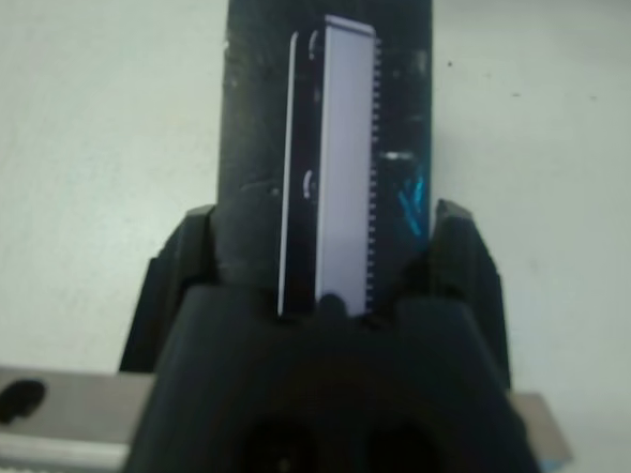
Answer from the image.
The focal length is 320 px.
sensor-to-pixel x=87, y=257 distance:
0.123 metres
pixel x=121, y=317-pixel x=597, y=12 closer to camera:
pixel x=121, y=317
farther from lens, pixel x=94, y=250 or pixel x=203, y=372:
pixel x=94, y=250
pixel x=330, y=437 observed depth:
0.041 metres
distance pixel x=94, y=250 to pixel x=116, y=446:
0.102 metres
